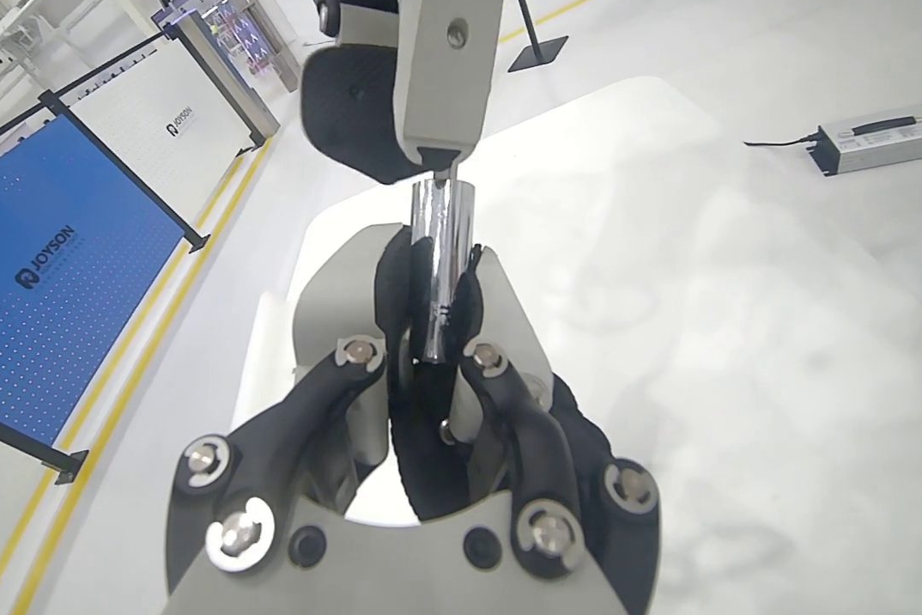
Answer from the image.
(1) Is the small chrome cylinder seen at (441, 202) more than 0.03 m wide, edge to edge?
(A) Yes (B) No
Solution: B
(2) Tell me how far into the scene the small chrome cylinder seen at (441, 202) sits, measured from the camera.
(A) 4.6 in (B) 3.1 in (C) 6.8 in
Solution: A
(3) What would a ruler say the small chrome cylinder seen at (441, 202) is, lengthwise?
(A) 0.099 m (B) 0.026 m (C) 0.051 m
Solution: C
